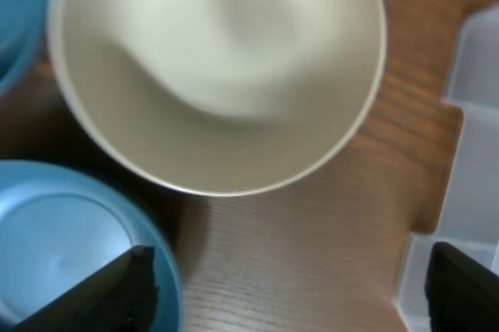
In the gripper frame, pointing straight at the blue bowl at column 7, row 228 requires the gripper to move down.
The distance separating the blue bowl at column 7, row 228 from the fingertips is 24.1 cm.
